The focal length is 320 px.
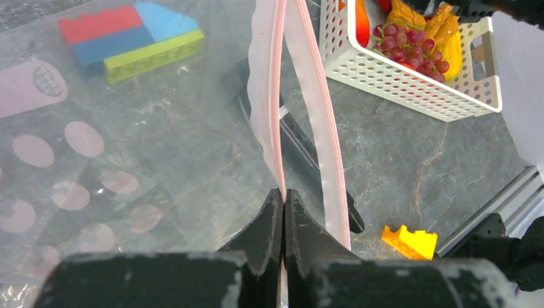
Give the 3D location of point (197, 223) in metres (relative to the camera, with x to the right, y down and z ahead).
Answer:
(-0.071, 0.067, 0.308)

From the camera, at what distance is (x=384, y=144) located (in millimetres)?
442

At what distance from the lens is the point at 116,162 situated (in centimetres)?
28.9

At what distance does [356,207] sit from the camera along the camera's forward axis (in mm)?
397

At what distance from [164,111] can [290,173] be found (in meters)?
0.150

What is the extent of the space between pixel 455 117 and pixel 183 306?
1.822 feet

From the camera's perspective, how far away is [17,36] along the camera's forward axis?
0.909 ft

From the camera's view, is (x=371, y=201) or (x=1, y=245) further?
(x=371, y=201)

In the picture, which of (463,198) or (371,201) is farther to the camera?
(463,198)

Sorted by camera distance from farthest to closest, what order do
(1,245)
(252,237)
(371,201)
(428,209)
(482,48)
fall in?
(482,48) → (428,209) → (371,201) → (1,245) → (252,237)

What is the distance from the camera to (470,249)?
0.456 meters

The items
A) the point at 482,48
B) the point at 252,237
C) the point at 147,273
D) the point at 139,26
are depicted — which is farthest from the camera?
the point at 482,48

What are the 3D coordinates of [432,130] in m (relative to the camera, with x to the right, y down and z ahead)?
(0.260, -0.038, 0.498)

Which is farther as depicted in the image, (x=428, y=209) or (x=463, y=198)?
(x=463, y=198)

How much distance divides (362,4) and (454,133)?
0.278m

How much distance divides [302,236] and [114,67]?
0.827ft

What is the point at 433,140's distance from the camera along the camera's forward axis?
0.495 meters

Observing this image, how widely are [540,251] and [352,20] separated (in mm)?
359

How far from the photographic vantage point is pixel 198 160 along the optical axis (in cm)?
32.1

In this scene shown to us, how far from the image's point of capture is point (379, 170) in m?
0.427

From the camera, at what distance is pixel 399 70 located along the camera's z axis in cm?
37.4

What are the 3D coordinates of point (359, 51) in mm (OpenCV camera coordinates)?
(96, -113, 344)

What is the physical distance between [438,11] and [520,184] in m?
0.374
